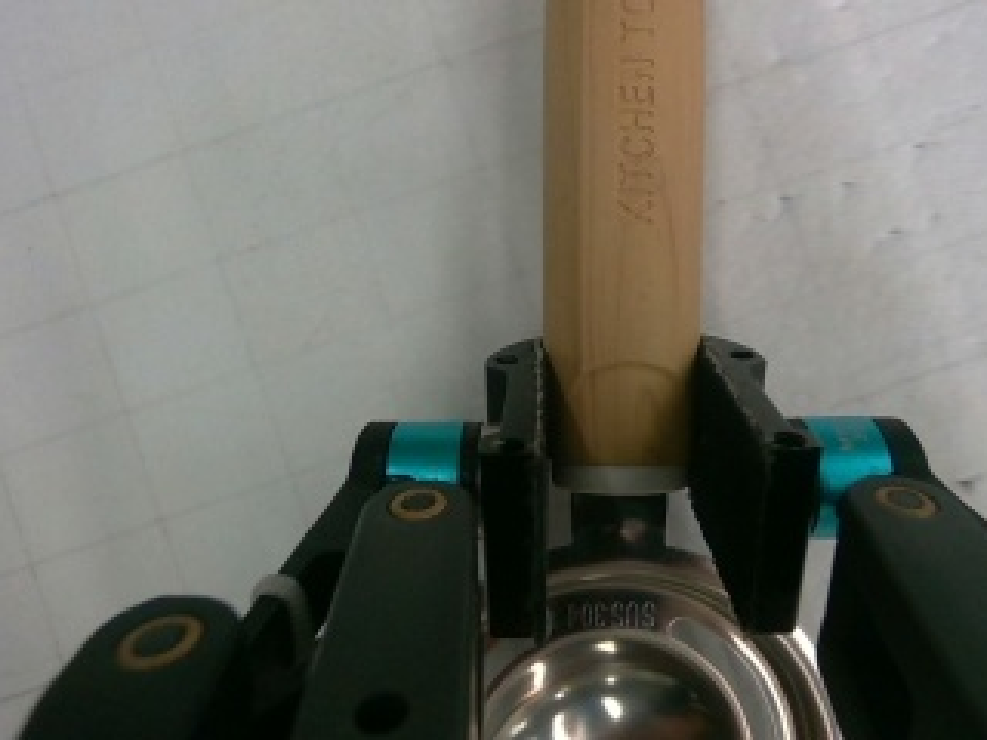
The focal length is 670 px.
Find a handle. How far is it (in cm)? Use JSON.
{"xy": [627, 201], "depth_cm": 8.4}
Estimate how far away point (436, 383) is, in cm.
11.3
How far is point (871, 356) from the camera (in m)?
0.112
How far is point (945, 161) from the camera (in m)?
0.113
